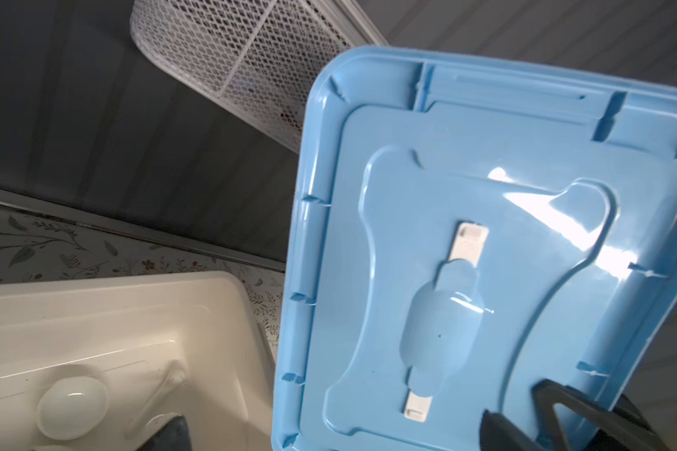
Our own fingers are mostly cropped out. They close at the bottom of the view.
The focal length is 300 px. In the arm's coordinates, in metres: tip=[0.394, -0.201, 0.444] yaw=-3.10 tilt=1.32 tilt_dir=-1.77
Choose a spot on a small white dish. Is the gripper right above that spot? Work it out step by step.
Small white dish: pixel (72, 409)
Going straight down, the gripper lands: below the picture
Offset right in the picture ~ -0.046 m
Offset up in the picture ~ 0.099 m
Picture right, in the arm's axes = (cos(yaw), sin(yaw)) = (cos(-3.10), sin(-3.10)) = (-0.999, -0.042)
Picture up, in the arm's axes = (-sin(yaw), cos(yaw)) = (0.042, -0.999)
Move = offset right * picture right + offset up * picture up = -0.046 * (-0.999, -0.042) + 0.099 * (0.042, -0.999) = (0.050, -0.097) m
Goal = tip + move = (0.394, -0.201) + (0.050, -0.097) = (0.444, -0.298) m
Length of the move = sqrt(0.050**2 + (-0.097)**2) = 0.109 m
Lined up (within 0.02 m)? 0.109 >= 0.02, so no
